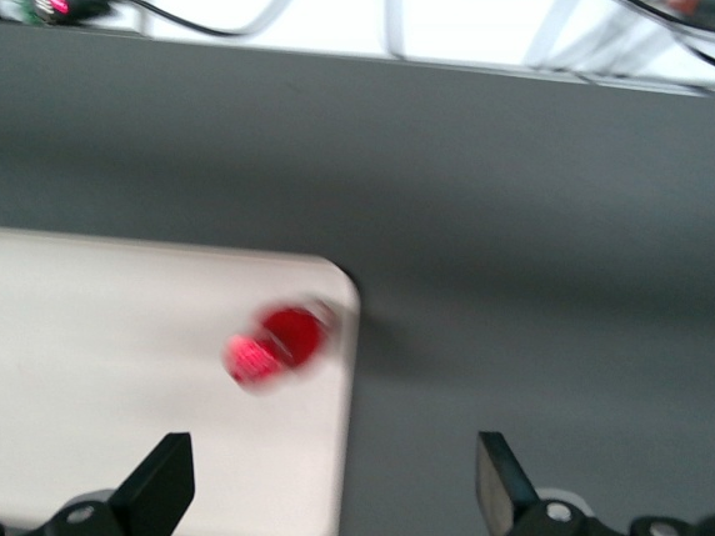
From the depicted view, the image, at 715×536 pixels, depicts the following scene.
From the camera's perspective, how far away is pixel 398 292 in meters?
0.43

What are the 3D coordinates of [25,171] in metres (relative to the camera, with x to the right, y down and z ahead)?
(-0.304, -0.088, 0.439)

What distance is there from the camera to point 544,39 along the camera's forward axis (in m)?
0.42

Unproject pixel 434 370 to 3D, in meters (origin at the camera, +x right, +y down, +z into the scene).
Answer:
(0.068, 0.092, 0.427)

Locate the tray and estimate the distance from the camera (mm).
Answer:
(104, 389), 438 mm

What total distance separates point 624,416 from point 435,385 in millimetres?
169

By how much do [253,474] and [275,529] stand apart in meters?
0.05

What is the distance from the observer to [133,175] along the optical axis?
436 mm

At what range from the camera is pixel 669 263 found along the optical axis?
41.2 centimetres

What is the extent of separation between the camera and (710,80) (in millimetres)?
414

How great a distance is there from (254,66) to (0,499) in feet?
1.51

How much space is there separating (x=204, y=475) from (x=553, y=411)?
0.32 meters

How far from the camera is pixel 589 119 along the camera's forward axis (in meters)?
0.41

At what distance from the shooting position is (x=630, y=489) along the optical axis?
1.382 feet

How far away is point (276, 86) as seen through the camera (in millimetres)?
428
